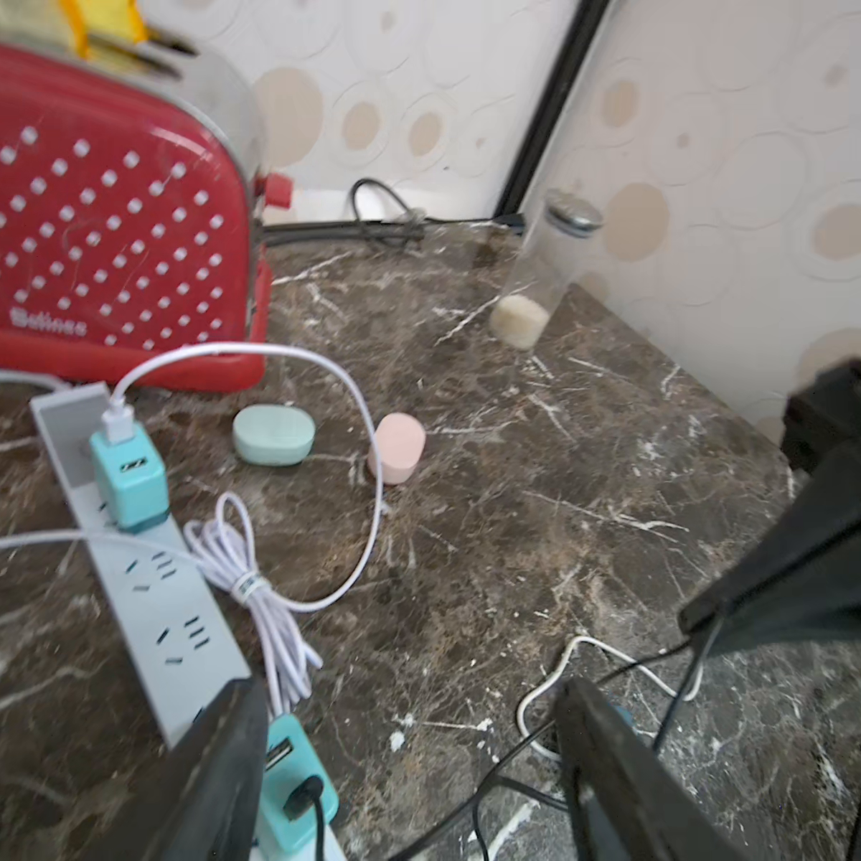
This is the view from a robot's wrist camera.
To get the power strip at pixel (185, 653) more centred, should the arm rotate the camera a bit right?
No.
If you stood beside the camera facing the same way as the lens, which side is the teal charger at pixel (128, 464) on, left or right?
Left.
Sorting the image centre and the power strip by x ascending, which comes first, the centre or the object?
The object.
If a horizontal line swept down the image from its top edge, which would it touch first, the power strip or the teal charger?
The teal charger.
